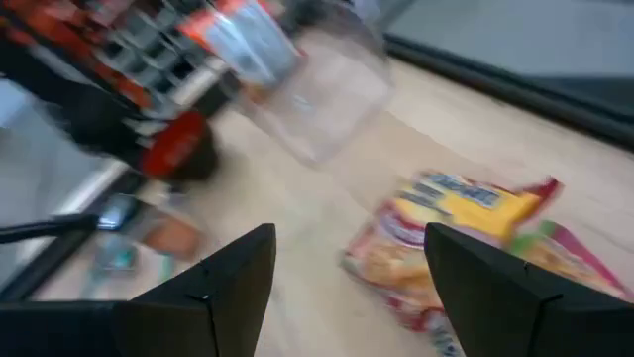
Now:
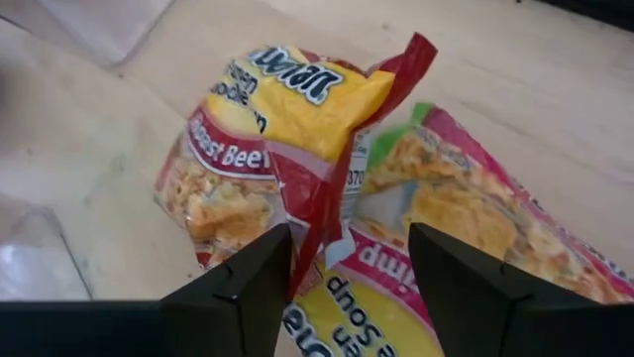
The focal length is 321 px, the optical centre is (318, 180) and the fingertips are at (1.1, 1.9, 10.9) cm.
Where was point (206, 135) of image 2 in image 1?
[397, 224]
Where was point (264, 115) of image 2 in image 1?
[452, 213]
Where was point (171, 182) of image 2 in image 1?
[369, 251]
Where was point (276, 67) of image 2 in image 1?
[455, 188]
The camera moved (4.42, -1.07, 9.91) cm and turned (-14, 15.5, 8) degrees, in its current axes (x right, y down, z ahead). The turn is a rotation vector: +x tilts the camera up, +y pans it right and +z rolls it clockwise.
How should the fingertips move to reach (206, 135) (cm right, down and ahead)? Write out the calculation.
In image 1: (397, 224)
Lens distortion: small
With the camera's turn undone = (397, 224) rotated by (14, -15.5, -8) degrees = (308, 140)
Disparity in x = 308 - 206 = 102 px
Pixels from centre = 308 - 318 = -10 px
Depth = (focal length × move right - pixels from centre × move ahead) / disparity = (321 × 4.42 - (-10) × 9.91) / 102 = (1418.82 - (-99.1)) / 102 = 1517.92 / 102 = 14.9 cm
Right of the camera = (x - centre x) × depth / focal length = (206 - 318) × 14.9 / 321 = -5.2 cm
Down from the camera = (y - centre y) × depth / focal length = (135 - 180) × 14.9 / 321 = -2.1 cm
Offset = (right, down, depth) - fingertips = (-5.2, -2.1, 14.9) - (1.1, 1.9, 10.9) = (-6.3, -4.0, 4.0) cm
Would closing now pinch that exact spot? no
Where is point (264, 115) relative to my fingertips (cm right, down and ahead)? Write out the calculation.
In image 1: (452, 213)
Lens distortion: small
With the camera's turn undone = (452, 213) rotated by (14, -15.5, -8) degrees = (357, 122)
Disparity in x = 357 - 264 = 93 px
Pixels from centre = 357 - 318 = 39 px
Depth = (focal length × move right - pixels from centre × move ahead) / disparity = (321 × 4.42 - 39 × 9.91) / 93 = (1418.82 - 386.49) / 93 = 1032.33 / 93 = 11.1 cm
Right of the camera = (x - centre x) × depth / focal length = (264 - 318) × 11.1 / 321 = -1.9 cm
Down from the camera = (y - centre y) × depth / focal length = (115 - 180) × 11.1 / 321 = -2.2 cm
Offset = (right, down, depth) - fingertips = (-1.9, -2.2, 11.1) - (1.1, 1.9, 10.9) = (-3.0, -4.1, 0.2) cm
Would closing now pinch that exact spot? no
